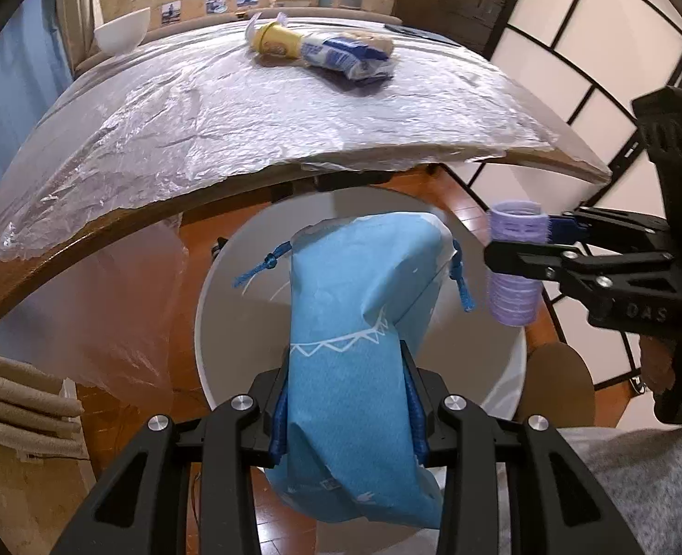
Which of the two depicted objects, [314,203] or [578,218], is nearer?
[578,218]

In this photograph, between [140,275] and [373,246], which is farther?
[140,275]

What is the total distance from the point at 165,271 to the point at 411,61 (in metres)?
0.671

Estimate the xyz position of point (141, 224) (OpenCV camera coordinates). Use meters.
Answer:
(-0.089, -0.024, 0.102)

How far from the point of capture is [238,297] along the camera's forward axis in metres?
0.207

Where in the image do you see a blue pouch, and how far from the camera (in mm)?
(349, 351), 82 mm

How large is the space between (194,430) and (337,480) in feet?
0.144

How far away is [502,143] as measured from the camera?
16.9cm

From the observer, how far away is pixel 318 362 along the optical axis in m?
0.080

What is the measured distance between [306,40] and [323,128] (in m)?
0.120

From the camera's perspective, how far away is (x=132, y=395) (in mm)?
377

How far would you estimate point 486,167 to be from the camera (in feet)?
3.780

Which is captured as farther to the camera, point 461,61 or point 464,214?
point 464,214

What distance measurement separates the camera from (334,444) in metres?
0.065

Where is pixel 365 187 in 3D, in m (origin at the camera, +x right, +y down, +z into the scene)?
(0.023, -0.086, 0.260)

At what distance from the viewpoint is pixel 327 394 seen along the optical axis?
0.074 m

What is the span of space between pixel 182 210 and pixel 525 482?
0.155 m

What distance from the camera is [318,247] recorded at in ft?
0.390
